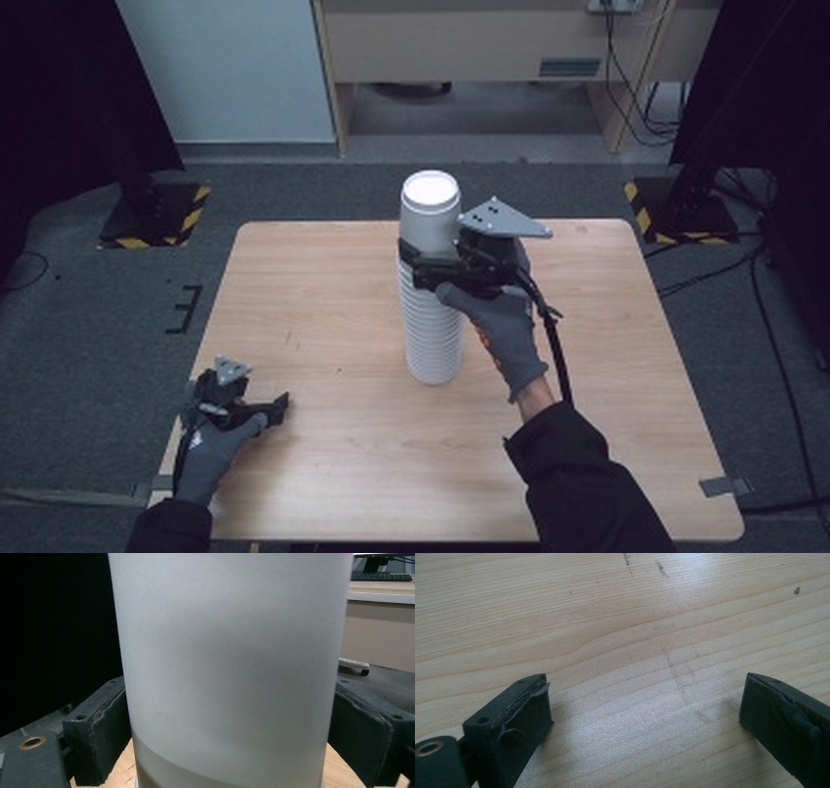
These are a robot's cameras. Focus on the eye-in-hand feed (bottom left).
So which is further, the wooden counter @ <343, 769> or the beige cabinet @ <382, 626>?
beige cabinet
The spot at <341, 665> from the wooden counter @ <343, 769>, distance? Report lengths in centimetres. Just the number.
162
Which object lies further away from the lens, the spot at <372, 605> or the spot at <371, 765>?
spot at <372, 605>
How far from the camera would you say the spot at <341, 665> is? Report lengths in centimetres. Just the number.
173
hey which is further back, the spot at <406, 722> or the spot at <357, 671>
spot at <357, 671>
